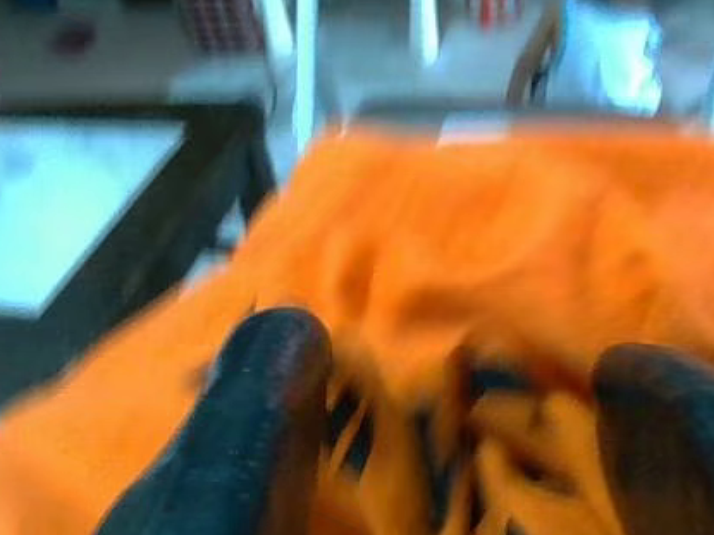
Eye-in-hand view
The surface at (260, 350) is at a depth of 8.5cm.
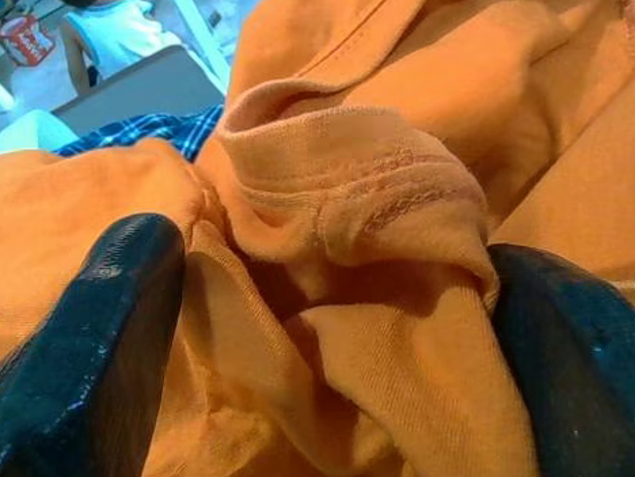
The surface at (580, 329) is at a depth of 6.9cm.
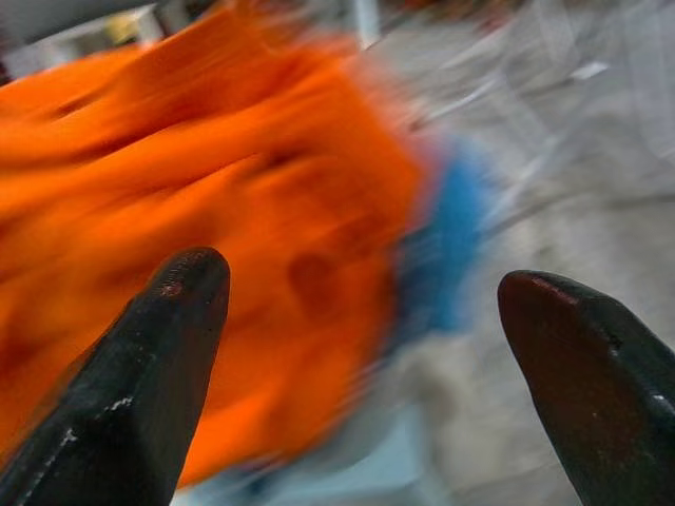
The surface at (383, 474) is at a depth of 51.9cm.
